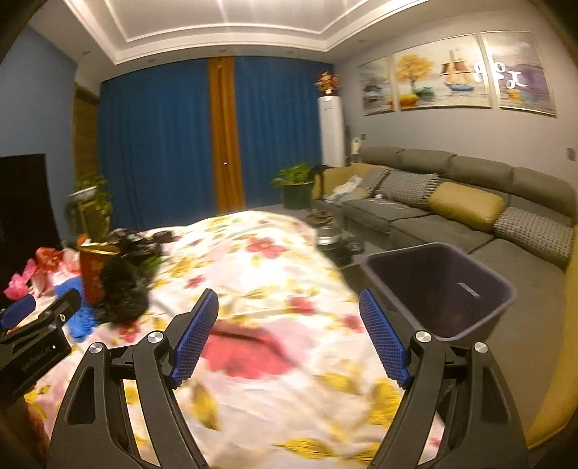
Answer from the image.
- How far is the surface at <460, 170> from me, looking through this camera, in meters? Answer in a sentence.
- The z-distance from the camera to the surface at <460, 170> is 1.44 metres.
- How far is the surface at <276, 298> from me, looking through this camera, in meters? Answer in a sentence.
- The z-distance from the camera to the surface at <276, 298> is 0.23 metres.
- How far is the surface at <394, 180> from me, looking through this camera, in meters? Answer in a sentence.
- The z-distance from the camera to the surface at <394, 180> is 1.94 metres.
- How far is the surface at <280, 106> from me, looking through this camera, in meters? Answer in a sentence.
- The z-distance from the camera to the surface at <280, 106> is 2.84 metres.
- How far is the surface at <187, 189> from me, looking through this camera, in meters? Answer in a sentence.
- The z-distance from the camera to the surface at <187, 189> is 2.76 metres.
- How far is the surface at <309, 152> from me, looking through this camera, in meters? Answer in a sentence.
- The z-distance from the camera to the surface at <309, 152> is 3.19 metres.
